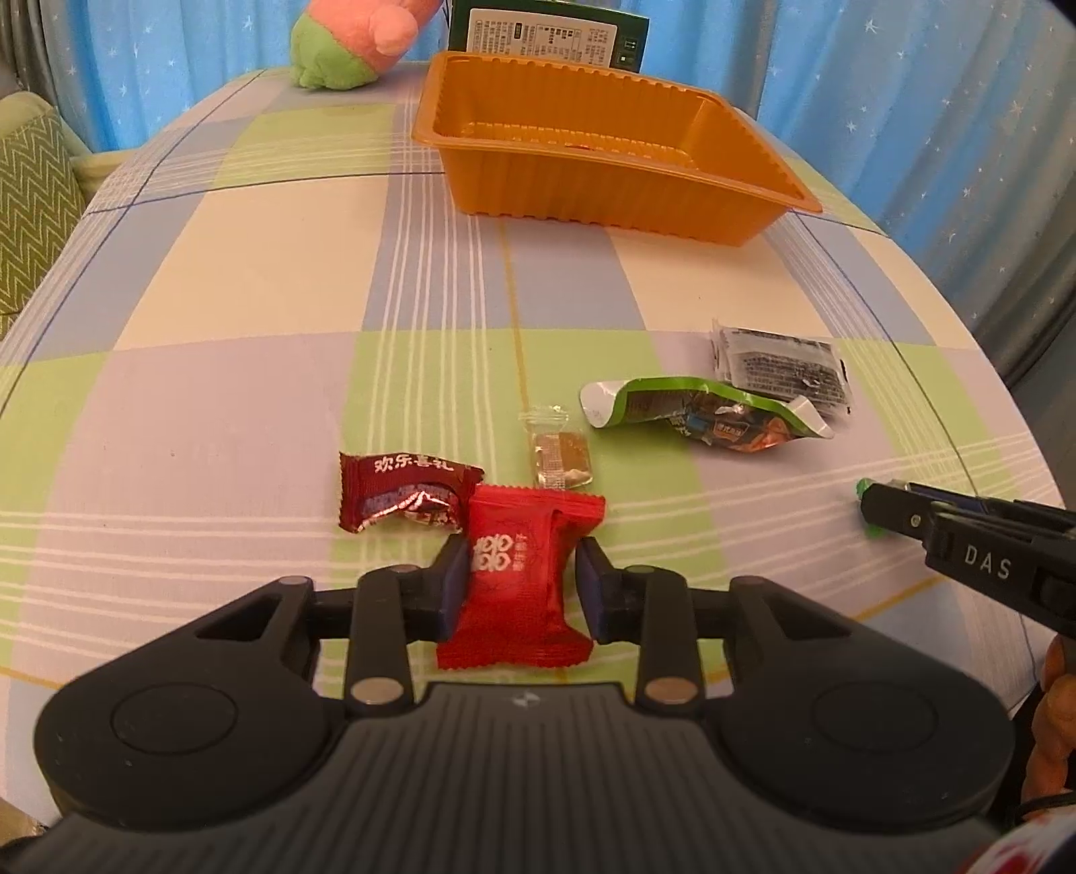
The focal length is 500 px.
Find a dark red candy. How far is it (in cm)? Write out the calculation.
Location: (403, 501)
Edge pixels: (341, 492), (475, 491)
Apparent span = √((475 - 341)² + (492 - 491)²) = 134 px
Physical span ≈ 4.7 cm
Depth = focal length × physical span / apparent span = 500 × 4.7 / 134 = 17.5 cm
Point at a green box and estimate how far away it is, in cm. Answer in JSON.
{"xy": [549, 29], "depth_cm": 38.7}
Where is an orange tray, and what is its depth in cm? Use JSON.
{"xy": [605, 195], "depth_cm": 28.8}
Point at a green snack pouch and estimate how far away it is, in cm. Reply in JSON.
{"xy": [707, 417], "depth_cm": 19.9}
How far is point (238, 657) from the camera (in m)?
0.060
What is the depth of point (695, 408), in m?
0.196
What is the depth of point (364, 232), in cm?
28.1
